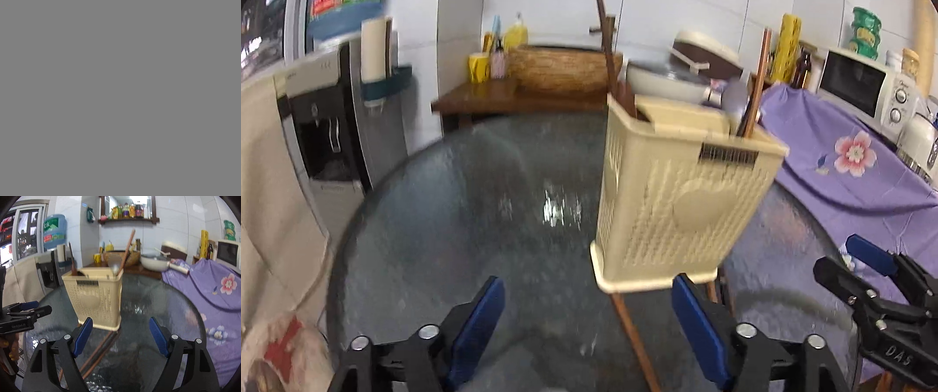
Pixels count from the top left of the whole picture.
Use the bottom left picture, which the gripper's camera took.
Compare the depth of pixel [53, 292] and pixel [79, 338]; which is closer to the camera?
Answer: Pixel [79, 338].
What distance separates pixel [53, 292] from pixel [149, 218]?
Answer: 115.4 cm.
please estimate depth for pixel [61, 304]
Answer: 35.3 cm.
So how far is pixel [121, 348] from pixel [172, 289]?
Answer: 43.5 cm.
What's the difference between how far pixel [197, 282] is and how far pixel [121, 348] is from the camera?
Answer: 30.5 cm.
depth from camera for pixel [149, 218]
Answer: 76.5 cm.
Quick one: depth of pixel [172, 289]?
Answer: 47.6 cm.
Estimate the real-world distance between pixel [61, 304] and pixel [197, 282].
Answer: 85.4 cm.
